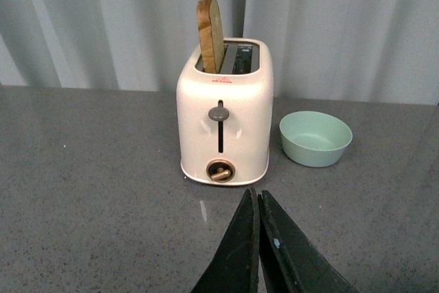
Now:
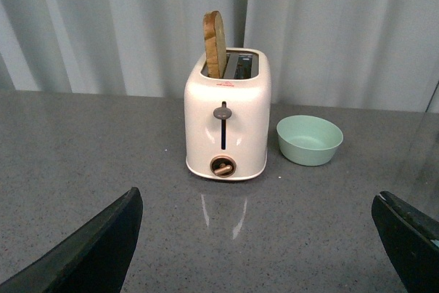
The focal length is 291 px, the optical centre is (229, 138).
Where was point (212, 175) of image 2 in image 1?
[209, 180]
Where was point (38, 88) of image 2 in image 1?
[25, 83]
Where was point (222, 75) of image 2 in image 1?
[219, 70]
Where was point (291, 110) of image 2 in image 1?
[294, 105]
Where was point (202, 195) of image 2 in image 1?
[198, 202]
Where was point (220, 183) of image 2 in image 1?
[218, 188]
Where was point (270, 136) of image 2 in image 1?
[272, 134]
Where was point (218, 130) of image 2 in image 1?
[214, 132]
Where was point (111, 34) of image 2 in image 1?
[100, 24]
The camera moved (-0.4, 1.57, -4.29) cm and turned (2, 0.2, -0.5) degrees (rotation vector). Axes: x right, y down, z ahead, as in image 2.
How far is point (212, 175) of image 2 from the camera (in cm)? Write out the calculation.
In image 1: (209, 180)
Lens distortion: small
Corrected for the turn = (209, 180) rotated by (-2, -0.2, 0.5) degrees = (207, 190)
Shift in y = 190 - 175 = 15 px
Pixels from centre = 190 - 138 = 52 px
Depth = (focal length * move down - pixels from centre * move ahead) / shift = (291 * 1.57 - 52 * (-4.29)) / 15 = (456.87 - (-223.08)) / 15 = 679.95 / 15 = 45.3 cm
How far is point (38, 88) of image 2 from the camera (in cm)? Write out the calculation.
In image 1: (25, 83)
Lens distortion: small
Corrected for the turn = (25, 83) rotated by (-2, -0.2, 0.5) degrees = (25, 92)
Shift in x = 25 - 38 = -13 px
Pixels from centre = 25 - 229 = -204 px
Depth = (focal length * move right - pixels from centre * move ahead) / shift = (291 * (-0.4) - (-204) * (-4.29)) / (-13) = (-116.4 - 875.16) / (-13) = -991.56 / (-13) = 76.3 cm
